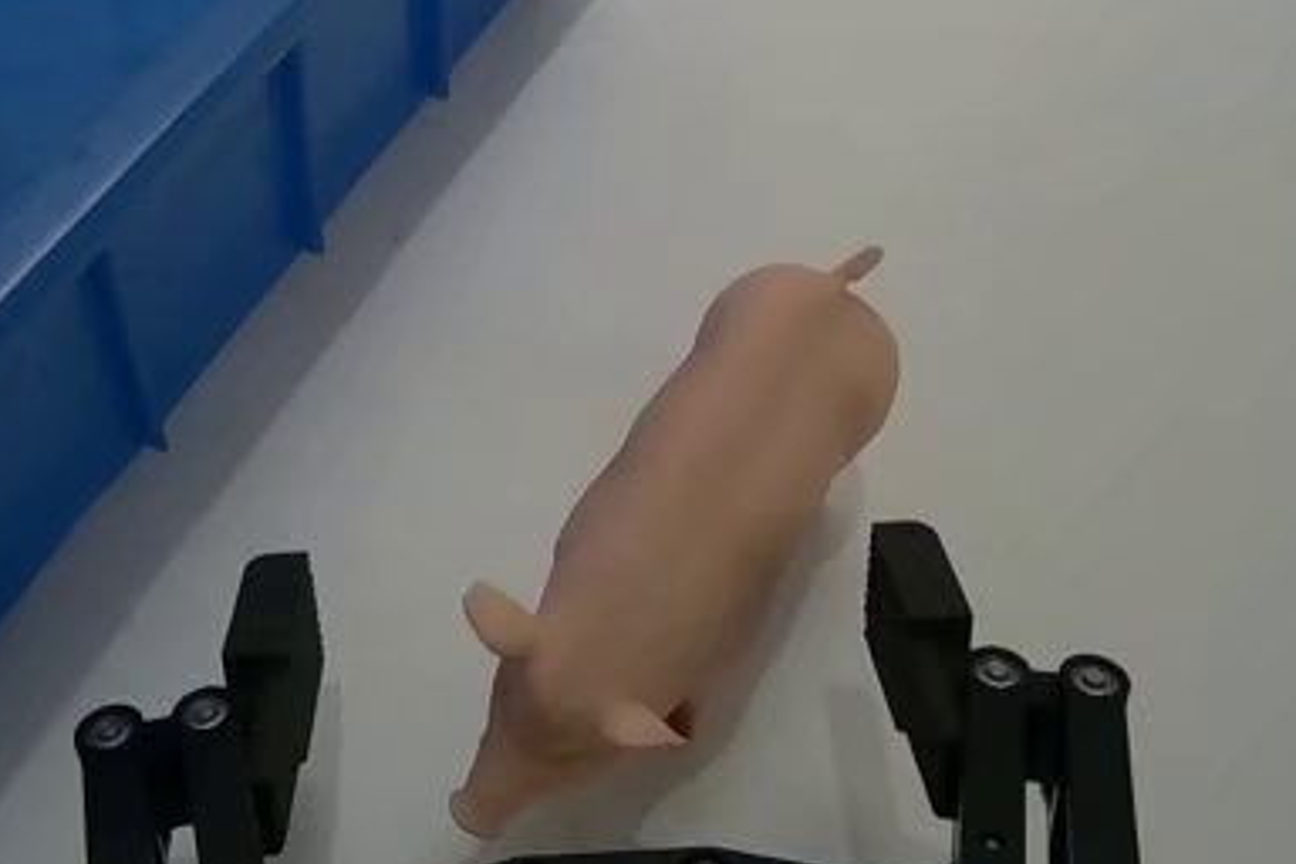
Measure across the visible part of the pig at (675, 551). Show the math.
Physical size ~ 8.8 cm
Opposite edges: (453, 815), (876, 315)
Apparent size = sqrt((876 - 453)**2 + (815 - 315)**2) = 655 px
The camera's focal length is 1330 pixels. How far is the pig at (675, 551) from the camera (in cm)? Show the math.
Depth = focal length * physical size / apparent size = 1330 * 8.8 / 655 = 17.9 cm
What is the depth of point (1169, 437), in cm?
24.1
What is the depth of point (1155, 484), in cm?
23.4
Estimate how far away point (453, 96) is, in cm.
27.7
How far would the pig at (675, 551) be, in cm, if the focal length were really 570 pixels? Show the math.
Depth = focal length * physical size / apparent size = 570 * 8.8 / 655 = 7.7 cm
